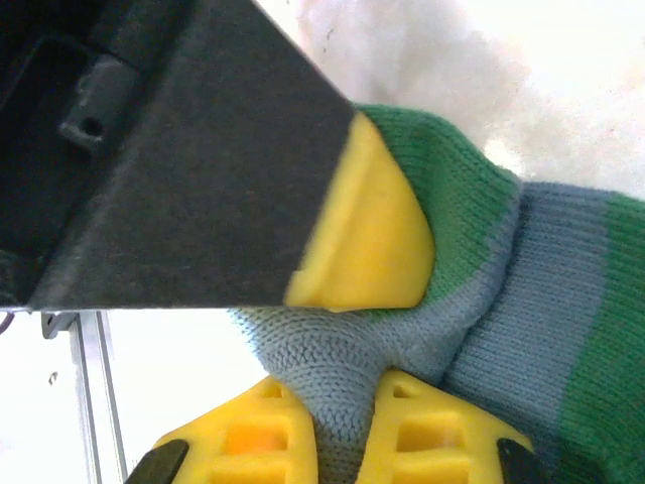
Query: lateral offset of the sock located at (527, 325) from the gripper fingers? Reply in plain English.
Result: The lateral shift required before the jaws line up with the sock located at (527, 325) is 4.2 centimeters right.
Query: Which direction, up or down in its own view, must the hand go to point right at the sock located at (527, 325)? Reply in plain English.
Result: For pointing at the sock located at (527, 325), the required shift in the wrist image is up.
